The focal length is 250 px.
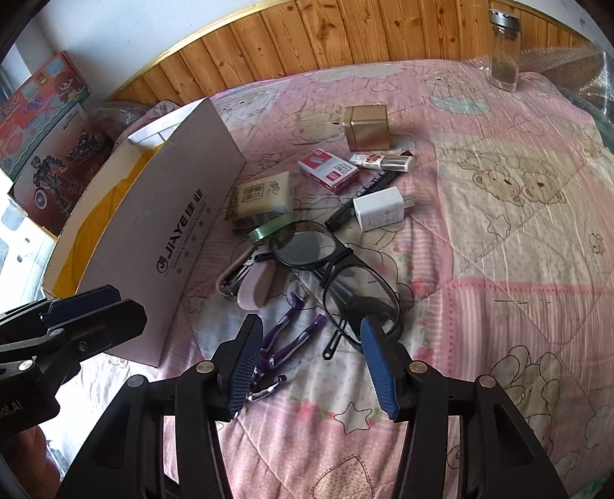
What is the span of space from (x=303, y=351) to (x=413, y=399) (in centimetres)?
13.3

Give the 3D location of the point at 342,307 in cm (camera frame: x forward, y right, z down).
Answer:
(18.8, 2.8, 4.6)

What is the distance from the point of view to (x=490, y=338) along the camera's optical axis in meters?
0.142

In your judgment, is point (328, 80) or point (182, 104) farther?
point (182, 104)

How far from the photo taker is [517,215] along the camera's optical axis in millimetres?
181

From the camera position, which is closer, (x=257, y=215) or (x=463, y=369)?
(x=463, y=369)

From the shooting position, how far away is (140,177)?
18.8cm

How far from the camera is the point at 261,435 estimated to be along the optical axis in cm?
15.4

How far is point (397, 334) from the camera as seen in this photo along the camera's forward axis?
0.553ft

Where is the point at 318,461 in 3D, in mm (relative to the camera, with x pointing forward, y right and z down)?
(133, 8, 159)

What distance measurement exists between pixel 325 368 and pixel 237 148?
306 mm

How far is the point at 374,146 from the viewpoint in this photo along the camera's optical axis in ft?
0.902

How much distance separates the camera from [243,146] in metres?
0.381

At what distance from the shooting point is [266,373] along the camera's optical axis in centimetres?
17.7

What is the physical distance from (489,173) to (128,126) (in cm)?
102.0

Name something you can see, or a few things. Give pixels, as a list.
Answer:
- glasses (335, 273)

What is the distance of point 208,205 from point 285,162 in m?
0.118

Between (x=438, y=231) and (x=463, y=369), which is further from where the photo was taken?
(x=438, y=231)
